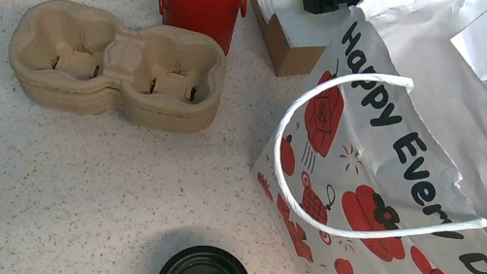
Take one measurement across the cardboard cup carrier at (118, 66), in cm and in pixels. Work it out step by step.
Actual size ≈ 21.2 cm
Edges: (10, 44), (221, 87)
Size in the image = √((221 - 10)² + (87 - 44)²) = 215 px
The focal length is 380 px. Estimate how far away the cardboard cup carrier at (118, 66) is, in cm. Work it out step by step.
Distance = focal length × actual size / size in the image = 380 × 21.2 / 215 = 37.5 cm
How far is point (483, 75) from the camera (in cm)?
27.4
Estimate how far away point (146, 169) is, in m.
0.437
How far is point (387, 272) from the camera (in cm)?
26.6
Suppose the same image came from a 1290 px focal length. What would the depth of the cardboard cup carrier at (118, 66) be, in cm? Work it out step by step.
Distance = focal length × actual size / size in the image = 1290 × 21.2 / 215 = 127.2 cm
